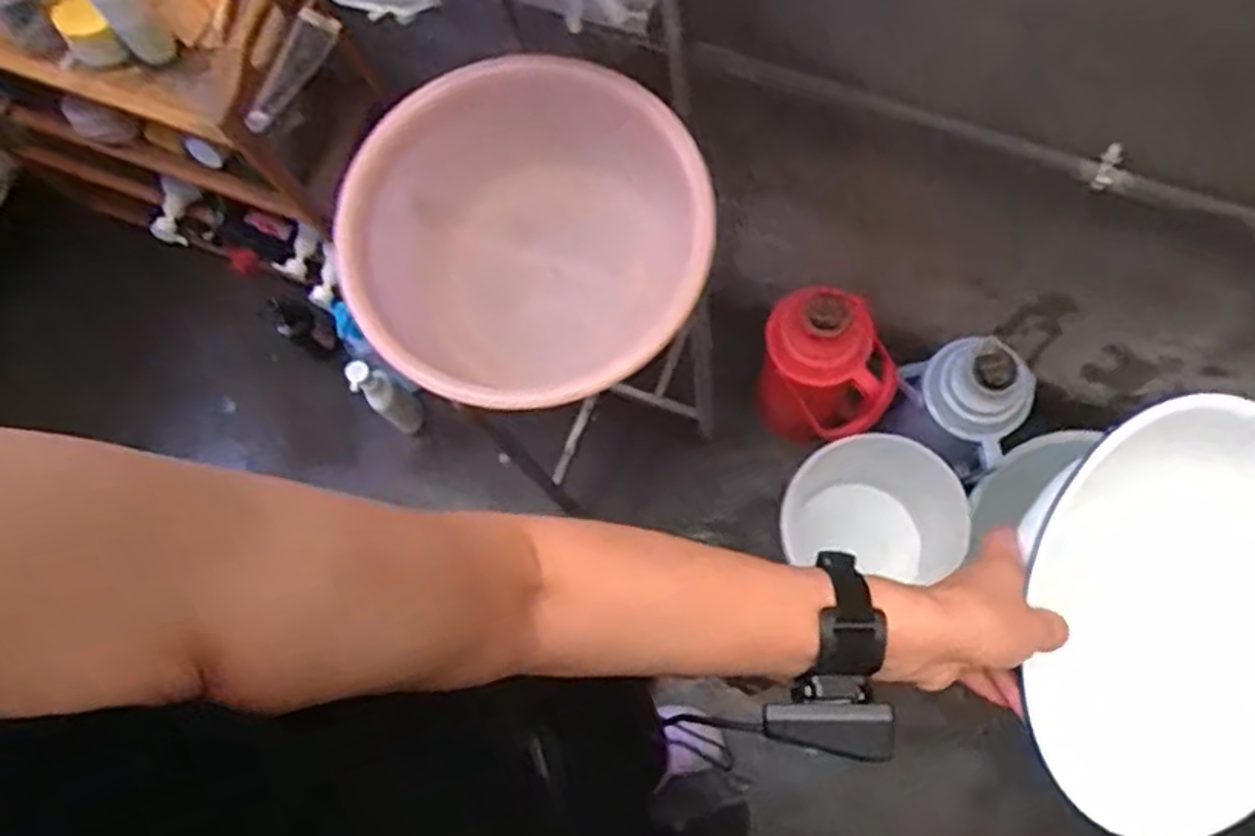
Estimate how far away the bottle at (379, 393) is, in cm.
142.3
